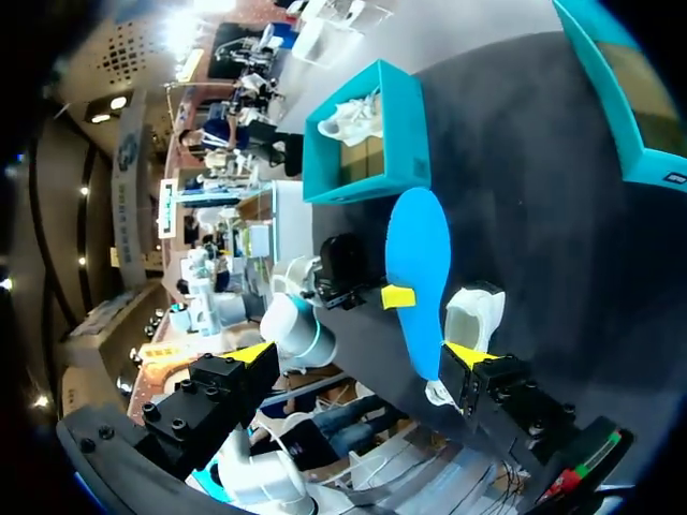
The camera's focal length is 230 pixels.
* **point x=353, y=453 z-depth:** 96.9 centimetres
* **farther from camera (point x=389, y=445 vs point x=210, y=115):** point x=210, y=115
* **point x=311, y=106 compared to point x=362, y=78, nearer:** point x=362, y=78
